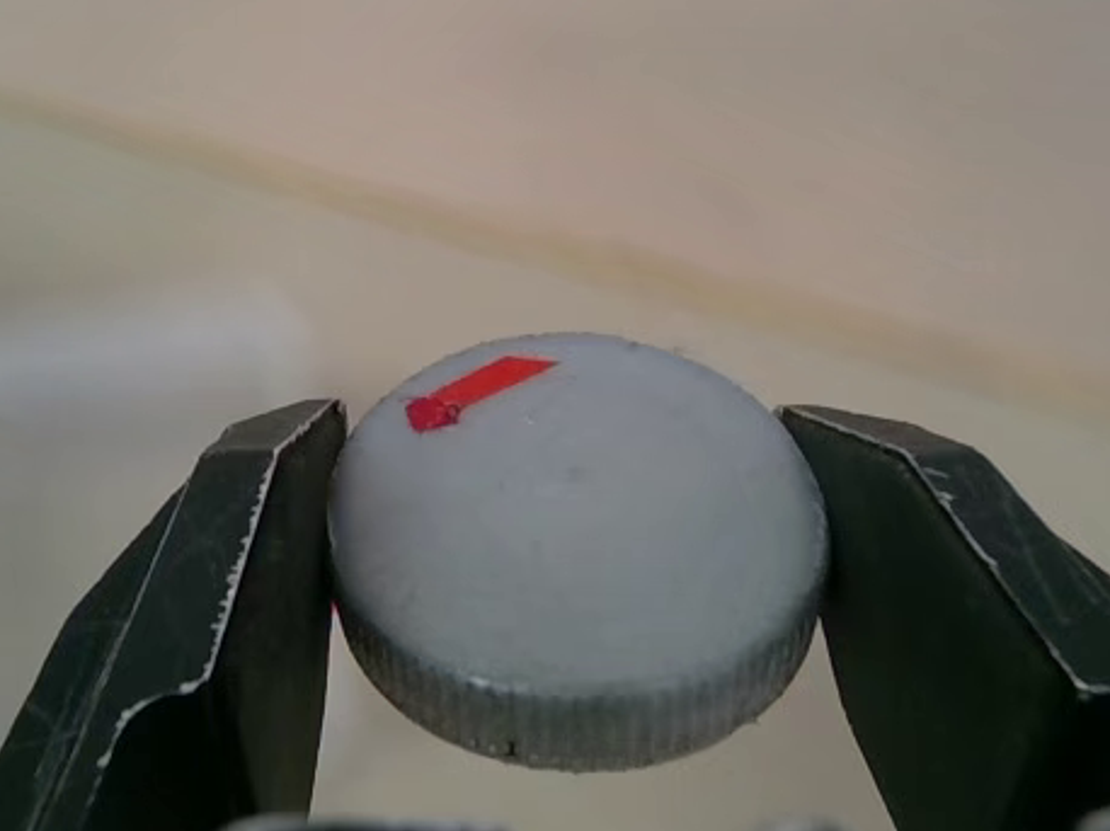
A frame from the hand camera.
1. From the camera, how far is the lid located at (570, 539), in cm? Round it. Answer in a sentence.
The range from the camera to the lid located at (570, 539) is 8 centimetres.
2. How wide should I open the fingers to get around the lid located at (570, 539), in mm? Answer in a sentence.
For the lid located at (570, 539), the width is 44 millimetres.
